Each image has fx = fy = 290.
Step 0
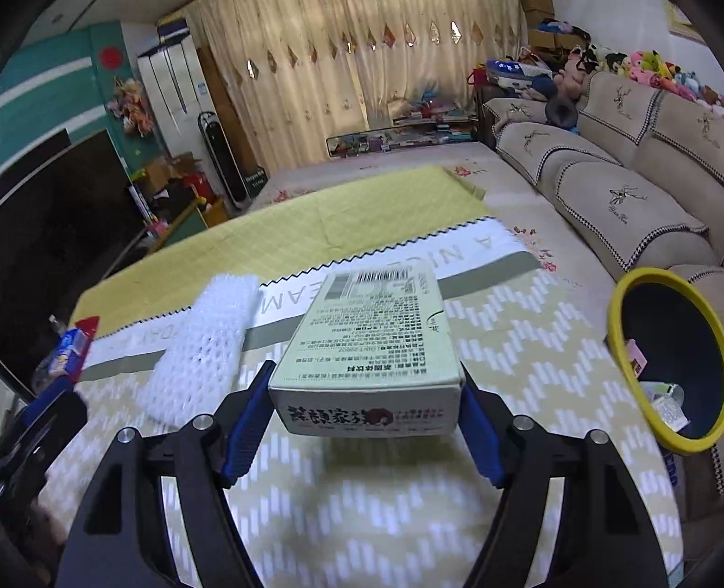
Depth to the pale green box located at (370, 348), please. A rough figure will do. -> The camera sees the pale green box located at (370, 348) at a depth of 11 cm.
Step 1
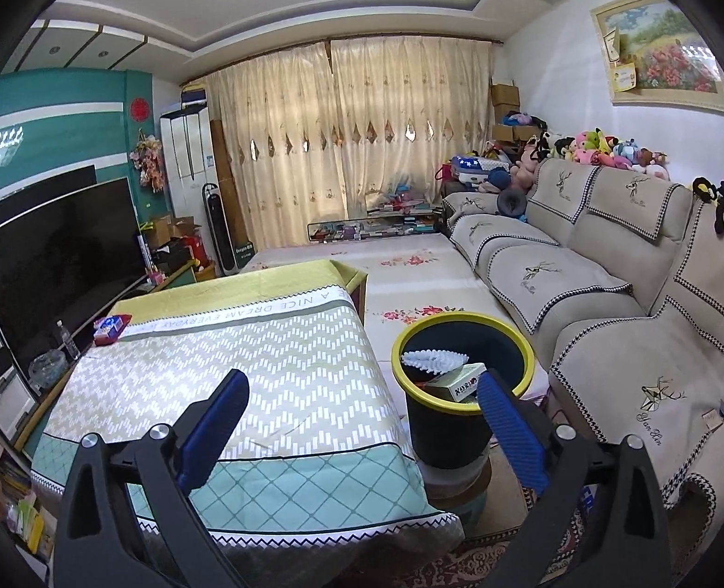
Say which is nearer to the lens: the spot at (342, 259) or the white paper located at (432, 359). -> Checking the spot at (342, 259) against the white paper located at (432, 359), the one with less depth is the white paper located at (432, 359).
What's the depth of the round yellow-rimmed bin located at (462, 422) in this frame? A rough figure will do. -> Seen from the camera, the round yellow-rimmed bin located at (462, 422) lies at a depth of 37 cm.
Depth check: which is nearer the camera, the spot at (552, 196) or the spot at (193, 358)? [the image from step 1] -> Between the spot at (552, 196) and the spot at (193, 358), the lens is nearest to the spot at (193, 358).
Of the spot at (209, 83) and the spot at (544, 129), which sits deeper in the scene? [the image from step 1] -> Of the spot at (209, 83) and the spot at (544, 129), the camera is farther from the spot at (209, 83).
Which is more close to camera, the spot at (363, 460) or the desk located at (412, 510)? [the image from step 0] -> When the spot at (363, 460) and the desk located at (412, 510) are compared by distance to the camera, the closer is the desk located at (412, 510).
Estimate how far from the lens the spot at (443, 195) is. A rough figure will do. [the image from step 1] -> The spot at (443, 195) sits 254 cm from the camera.
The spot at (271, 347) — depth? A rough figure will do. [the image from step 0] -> The depth of the spot at (271, 347) is 21 cm.
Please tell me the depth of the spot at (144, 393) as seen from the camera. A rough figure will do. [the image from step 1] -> The range from the camera to the spot at (144, 393) is 33 cm.
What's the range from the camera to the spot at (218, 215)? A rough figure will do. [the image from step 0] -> The spot at (218, 215) sits 211 cm from the camera.
